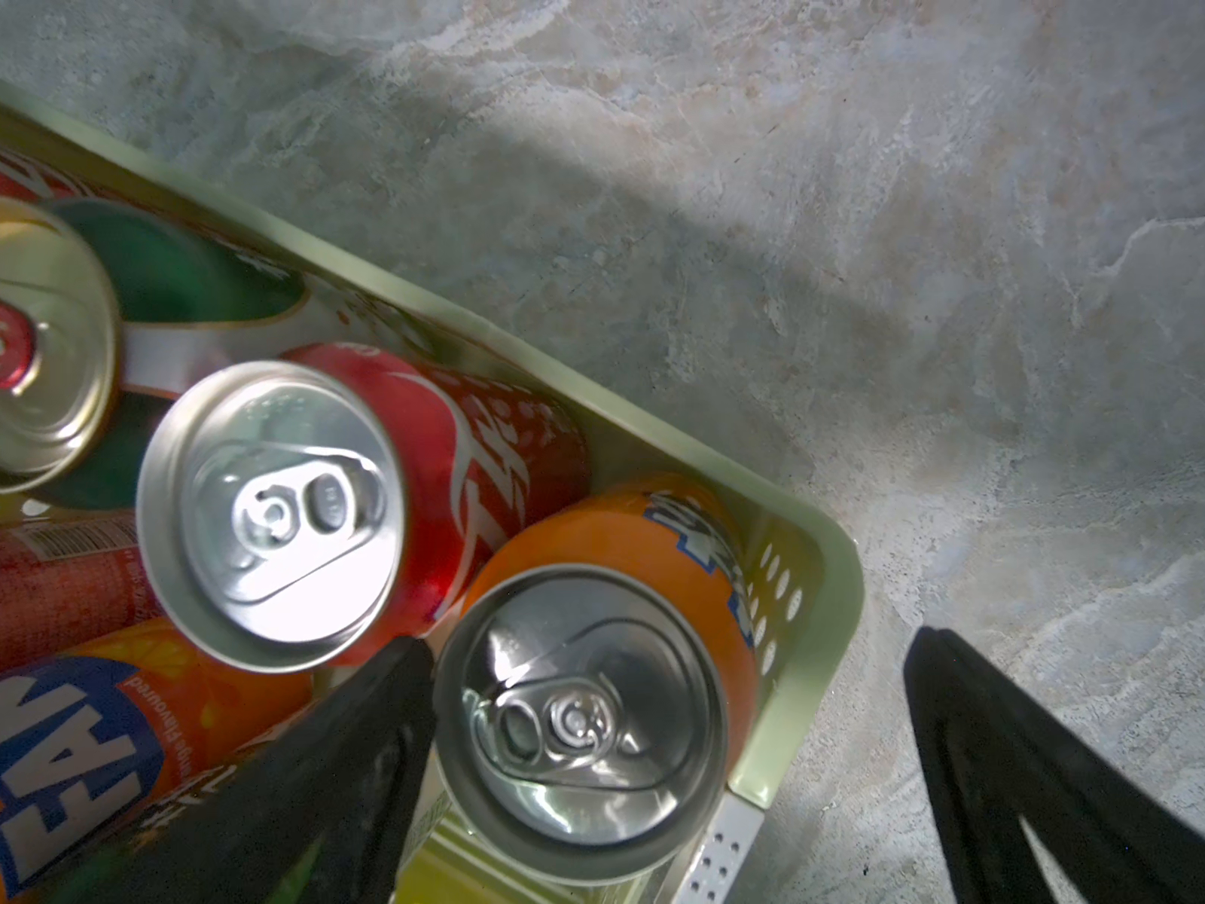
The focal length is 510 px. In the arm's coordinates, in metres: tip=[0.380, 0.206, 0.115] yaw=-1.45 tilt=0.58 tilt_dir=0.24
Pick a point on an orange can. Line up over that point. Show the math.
Orange can: at (578, 705)
Where the gripper would land: (688, 741)
Gap right in the picture: about -0.018 m
Gap up in the picture: about 0.009 m
Picture right, in the arm's axes = (cos(yaw), sin(yaw)) = (cos(-1.45), sin(-1.45)) = (0.121, -0.993)
Picture up, in the arm's axes = (-sin(yaw), cos(yaw)) = (0.993, 0.121)
Move = gap right * picture right + gap up * picture up = -0.018 * (0.121, -0.993) + 0.009 * (0.993, 0.121) = (0.007, 0.019) m
Target = tip + move = (0.380, 0.206) + (0.007, 0.019) = (0.387, 0.225) m
Length of the move = sqrt(0.007^2 + 0.019^2) = 0.02025 m
Lined up to begin with (within 0.02 m)? 0.02025 >= 0.02, so no
